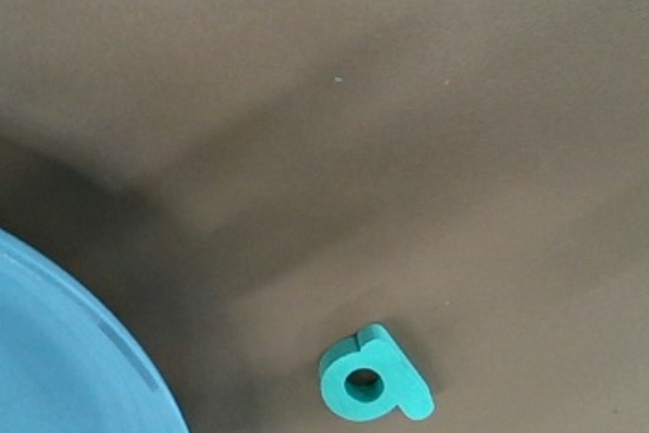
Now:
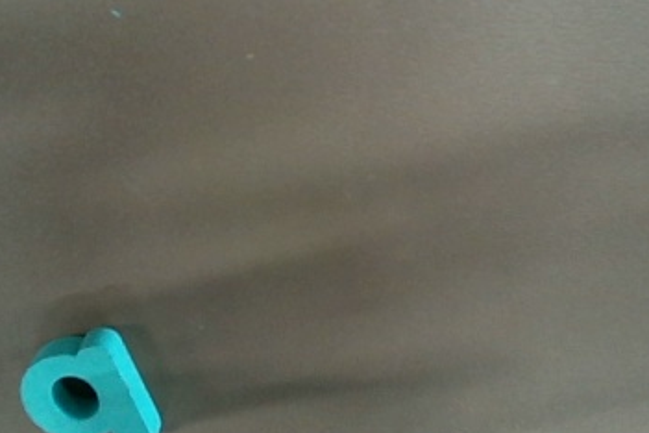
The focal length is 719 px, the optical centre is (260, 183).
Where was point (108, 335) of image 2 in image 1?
[375, 330]
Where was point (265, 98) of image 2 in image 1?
[464, 110]
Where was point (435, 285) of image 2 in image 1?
[628, 217]
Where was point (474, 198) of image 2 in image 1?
[645, 139]
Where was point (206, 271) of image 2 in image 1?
[442, 256]
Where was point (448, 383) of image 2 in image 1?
out of view
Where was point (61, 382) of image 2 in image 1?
[352, 375]
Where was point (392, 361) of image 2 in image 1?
[606, 288]
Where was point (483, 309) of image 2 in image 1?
out of view
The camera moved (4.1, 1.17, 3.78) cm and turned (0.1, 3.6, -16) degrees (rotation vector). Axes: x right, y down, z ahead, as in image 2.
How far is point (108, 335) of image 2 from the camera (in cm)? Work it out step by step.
In image 1: (375, 330)
Lens distortion: small
Corrected for the turn = (375, 330) rotated by (-0.1, -3.6, 16) degrees = (285, 350)
Parallax in x = 285 − 108 = 177 px
Pixels from centre = 285 − 260 = 25 px
Depth = (focal length × move right − pixels from centre × move ahead) ÷ parallax = (719 × 4.1 − 25 × 3.78) ÷ 177 = (2947.9 − 94.5) ÷ 177 = 2853.4 ÷ 177 = 16.1 cm
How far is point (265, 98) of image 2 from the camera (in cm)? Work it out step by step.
In image 1: (464, 110)
Lens distortion: small
Corrected for the turn = (464, 110) rotated by (-0.1, -3.6, 16) degrees = (428, 164)
Parallax in x = 428 − 265 = 163 px
Pixels from centre = 428 − 260 = 168 px
Depth = (focal length × move right − pixels from centre × move ahead) ÷ parallax = (719 × 4.1 − 168 × 3.78) ÷ 163 = (2947.9 − 635.04) ÷ 163 = 2312.86 ÷ 163 = 14.2 cm
